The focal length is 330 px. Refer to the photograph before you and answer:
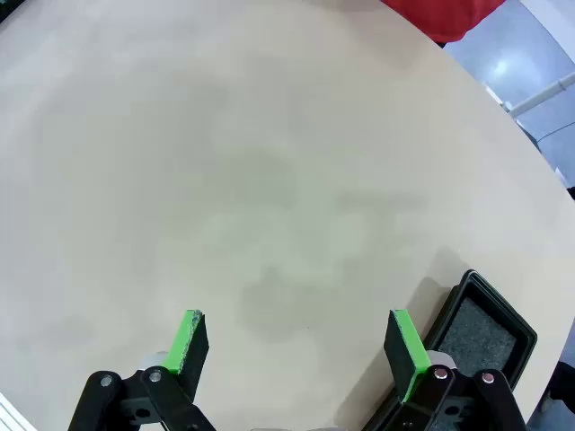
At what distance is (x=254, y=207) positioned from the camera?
255 mm

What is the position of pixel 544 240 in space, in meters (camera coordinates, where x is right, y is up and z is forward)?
(0.311, -0.022, 0.304)

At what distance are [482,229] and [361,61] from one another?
21.0cm

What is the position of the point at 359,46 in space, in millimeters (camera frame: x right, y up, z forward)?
(74, 182, 295)

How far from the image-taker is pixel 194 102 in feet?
0.85

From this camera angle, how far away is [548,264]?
0.30 m

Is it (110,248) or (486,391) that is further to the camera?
(110,248)

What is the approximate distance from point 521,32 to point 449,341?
2.13 m

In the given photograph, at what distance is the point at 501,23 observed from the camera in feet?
4.36

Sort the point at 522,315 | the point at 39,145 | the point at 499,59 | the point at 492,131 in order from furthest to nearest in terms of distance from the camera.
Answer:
1. the point at 499,59
2. the point at 492,131
3. the point at 522,315
4. the point at 39,145

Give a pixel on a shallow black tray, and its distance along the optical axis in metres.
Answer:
(481, 333), 0.257 metres

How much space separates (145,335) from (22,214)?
0.518 ft

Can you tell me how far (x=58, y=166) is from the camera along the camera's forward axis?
0.758 ft

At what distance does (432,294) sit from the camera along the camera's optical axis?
27.0cm

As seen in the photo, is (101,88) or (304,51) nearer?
(101,88)

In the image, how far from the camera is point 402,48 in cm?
30.5

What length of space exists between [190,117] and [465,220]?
273mm

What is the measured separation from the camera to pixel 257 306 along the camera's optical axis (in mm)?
244
